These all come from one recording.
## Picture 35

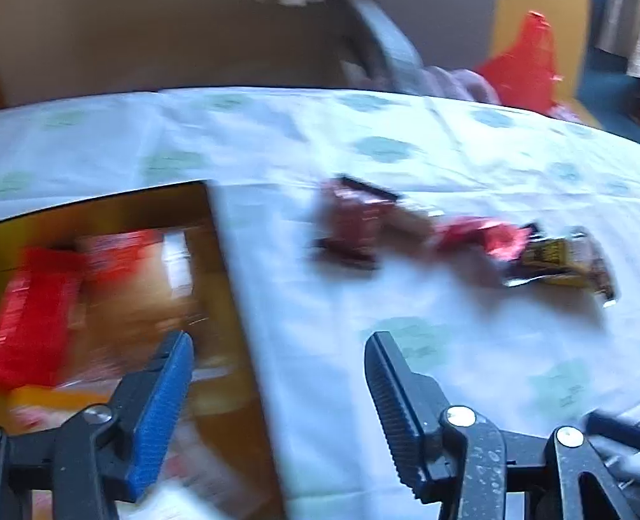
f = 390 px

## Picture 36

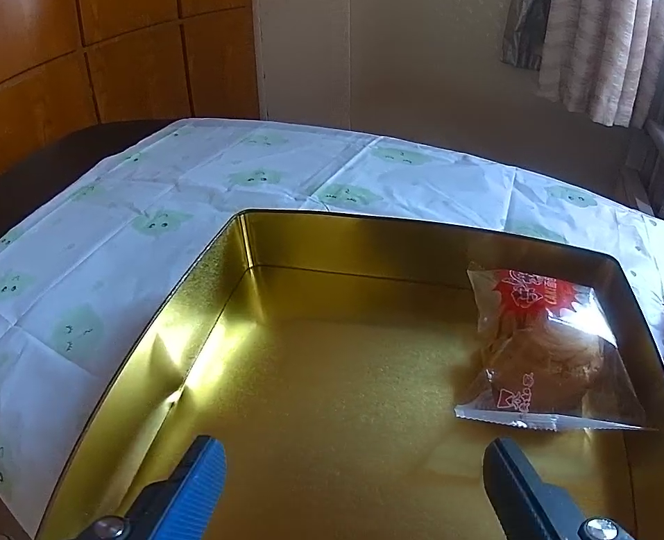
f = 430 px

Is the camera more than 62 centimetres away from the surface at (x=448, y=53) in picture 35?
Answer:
Yes
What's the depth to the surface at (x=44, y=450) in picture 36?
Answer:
It's about 20.7 centimetres away.
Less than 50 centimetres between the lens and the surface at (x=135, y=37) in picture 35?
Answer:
No
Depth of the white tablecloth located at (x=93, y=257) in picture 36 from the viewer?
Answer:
The depth is 36.5 centimetres.
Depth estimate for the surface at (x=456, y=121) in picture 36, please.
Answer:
Somewhere near 134.4 centimetres.
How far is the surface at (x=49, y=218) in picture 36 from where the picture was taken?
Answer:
That's 44.4 centimetres.
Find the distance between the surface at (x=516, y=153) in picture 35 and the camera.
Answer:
Around 41.5 centimetres.
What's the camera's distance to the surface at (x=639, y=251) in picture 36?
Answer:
Somewhere near 35.1 centimetres.
